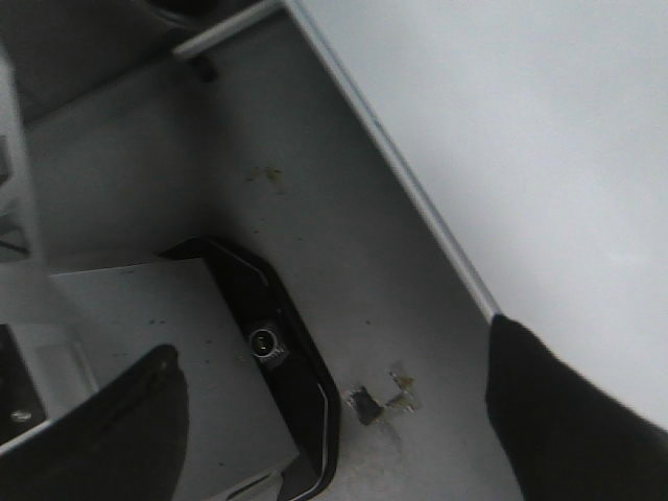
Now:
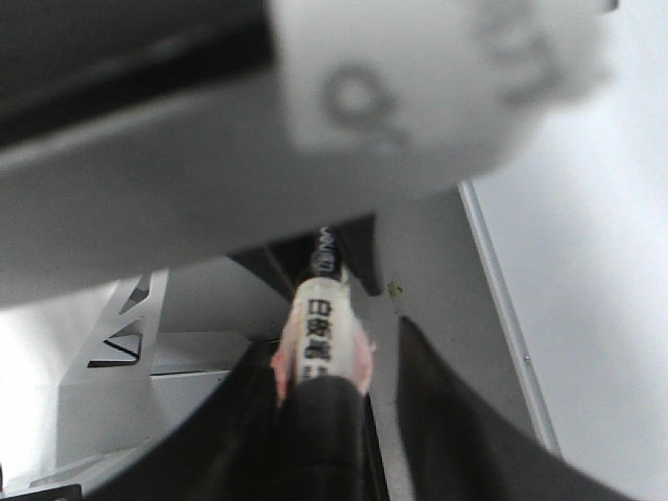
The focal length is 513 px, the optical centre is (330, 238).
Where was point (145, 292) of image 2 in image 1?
[4, 176]
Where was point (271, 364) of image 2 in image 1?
on the gripper
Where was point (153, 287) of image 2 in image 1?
[15, 168]
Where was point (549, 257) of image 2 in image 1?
[373, 18]
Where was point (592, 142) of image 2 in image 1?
out of view
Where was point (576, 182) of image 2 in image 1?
out of view
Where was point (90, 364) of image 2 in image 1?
out of view
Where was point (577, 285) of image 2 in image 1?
[399, 31]
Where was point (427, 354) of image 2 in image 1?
on the gripper
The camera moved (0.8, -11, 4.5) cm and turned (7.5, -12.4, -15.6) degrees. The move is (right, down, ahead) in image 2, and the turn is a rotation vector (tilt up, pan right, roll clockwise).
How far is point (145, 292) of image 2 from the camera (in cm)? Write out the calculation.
Match in image 1: (4, 176)
Lens distortion: small
Corrected for the turn = (4, 176) rotated by (-7.5, 12.4, 15.6) degrees = (162, 184)
Disparity in y = 184 - 292 = -108 px
Pixels from centre = 184 - 238 = -54 px
Depth = (focal length · move down - pixels from centre · move ahead) / disparity = (513 · (-11) - (-54) · 4.5) / (-108) = (-5643 - (-243)) / (-108) = -5400 / (-108) = 50.0 cm
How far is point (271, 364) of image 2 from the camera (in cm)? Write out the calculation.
Match in image 1: it moves with the camera, so can't triangulate
Estimated depth ≈ 10.4 cm
